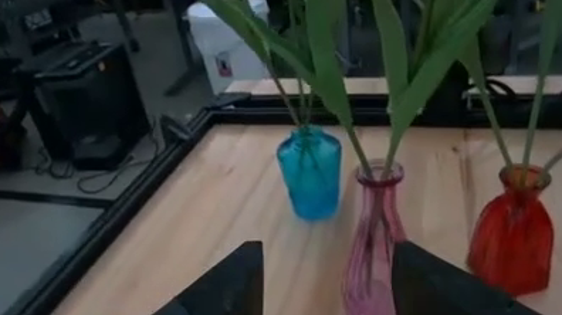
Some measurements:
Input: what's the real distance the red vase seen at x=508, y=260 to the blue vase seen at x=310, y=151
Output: 21.6 centimetres or so.
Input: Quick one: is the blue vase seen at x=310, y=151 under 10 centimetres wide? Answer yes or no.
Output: yes
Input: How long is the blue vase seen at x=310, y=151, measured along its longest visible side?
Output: close to 10.3 centimetres
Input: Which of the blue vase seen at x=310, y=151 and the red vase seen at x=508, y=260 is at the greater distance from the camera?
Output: The blue vase is more distant.
